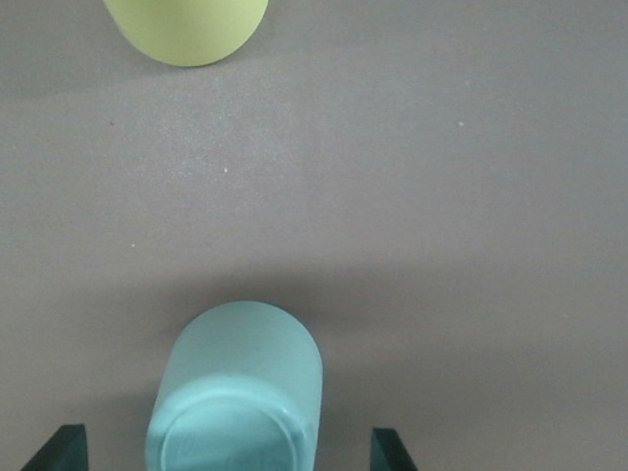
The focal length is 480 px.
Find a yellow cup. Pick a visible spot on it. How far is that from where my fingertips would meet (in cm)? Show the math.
Where the fingertips would meet: pixel (234, 440), depth ≈ 16.4 cm
Yellow cup: pixel (186, 14), depth ≈ 17.7 cm
Ahead = object depth - fingertip depth = 17.7 - 16.4 = 1.3 cm
Right of the fingertips ≈ -1.9 cm
Down from the fingertips ≈ -15.2 cm
Straight-line distance = √(ahead² + right² + down²) = √(1.3² + (-1.9)² + (-15.2)²) = 15.4 cm
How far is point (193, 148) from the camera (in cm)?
22.7
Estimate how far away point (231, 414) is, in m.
0.15
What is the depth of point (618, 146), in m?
0.22
